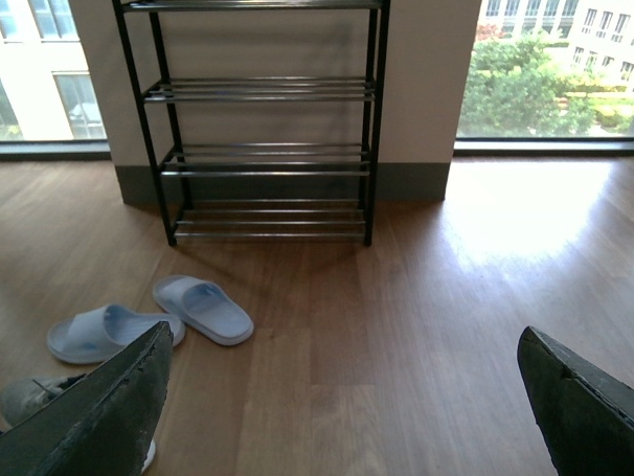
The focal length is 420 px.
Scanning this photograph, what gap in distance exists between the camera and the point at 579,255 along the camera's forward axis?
1.005 m

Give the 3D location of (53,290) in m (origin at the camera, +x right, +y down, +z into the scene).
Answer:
(-0.565, 0.112, 0.879)

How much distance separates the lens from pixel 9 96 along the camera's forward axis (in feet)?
5.196

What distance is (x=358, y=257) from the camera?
989 millimetres

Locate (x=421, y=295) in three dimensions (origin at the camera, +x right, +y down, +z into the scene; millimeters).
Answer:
(219, 121, 878)

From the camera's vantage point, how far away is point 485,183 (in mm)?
1326

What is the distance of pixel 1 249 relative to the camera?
3.316 feet

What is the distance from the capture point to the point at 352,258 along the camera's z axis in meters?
0.985

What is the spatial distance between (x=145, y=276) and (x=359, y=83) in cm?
67.5

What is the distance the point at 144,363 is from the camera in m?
0.082

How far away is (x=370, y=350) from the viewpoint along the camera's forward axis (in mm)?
752

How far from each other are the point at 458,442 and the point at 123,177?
3.588 ft

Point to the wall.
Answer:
(428,71)

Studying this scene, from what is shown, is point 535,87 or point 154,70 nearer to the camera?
point 154,70

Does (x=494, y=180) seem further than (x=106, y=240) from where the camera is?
Yes

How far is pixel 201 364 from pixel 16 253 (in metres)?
0.621

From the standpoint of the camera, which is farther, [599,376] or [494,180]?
[494,180]

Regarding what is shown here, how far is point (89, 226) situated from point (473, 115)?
1319mm
